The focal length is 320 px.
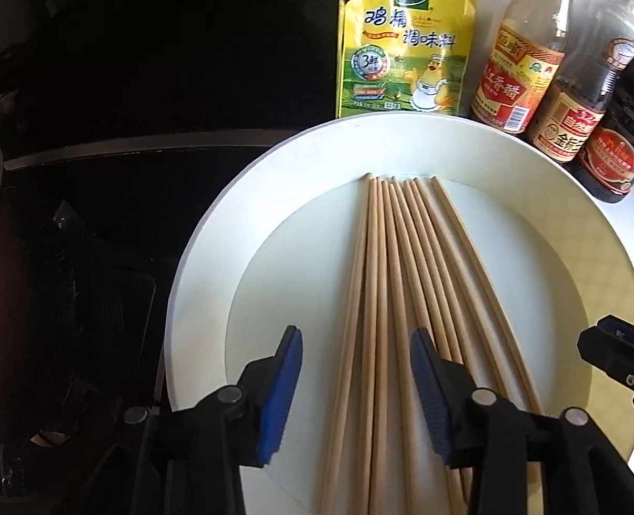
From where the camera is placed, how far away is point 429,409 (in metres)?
0.086

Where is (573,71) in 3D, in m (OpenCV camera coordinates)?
(0.232, -0.176, 0.191)

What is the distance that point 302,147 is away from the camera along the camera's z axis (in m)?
0.199

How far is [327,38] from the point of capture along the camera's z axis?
8.26 inches

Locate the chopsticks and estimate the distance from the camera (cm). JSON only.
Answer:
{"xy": [389, 322], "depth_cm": 19.3}

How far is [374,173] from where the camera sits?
0.794 ft

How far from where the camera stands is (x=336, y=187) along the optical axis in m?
0.241

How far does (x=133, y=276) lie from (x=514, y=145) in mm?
317

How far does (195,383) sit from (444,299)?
0.508 feet

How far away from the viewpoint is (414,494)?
14.1cm

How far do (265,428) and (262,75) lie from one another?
0.266 meters

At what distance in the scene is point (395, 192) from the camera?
0.234 metres

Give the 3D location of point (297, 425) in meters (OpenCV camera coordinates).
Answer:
(-0.014, 0.096, 0.168)

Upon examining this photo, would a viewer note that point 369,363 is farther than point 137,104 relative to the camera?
No

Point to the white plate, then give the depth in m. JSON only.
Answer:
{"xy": [210, 269], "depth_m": 0.175}

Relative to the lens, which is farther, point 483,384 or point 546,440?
point 483,384

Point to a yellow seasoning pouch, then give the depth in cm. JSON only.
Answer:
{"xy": [404, 43], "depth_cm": 25.0}

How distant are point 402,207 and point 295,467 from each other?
18.8cm

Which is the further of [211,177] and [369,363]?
[211,177]

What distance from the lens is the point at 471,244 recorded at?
0.695 ft
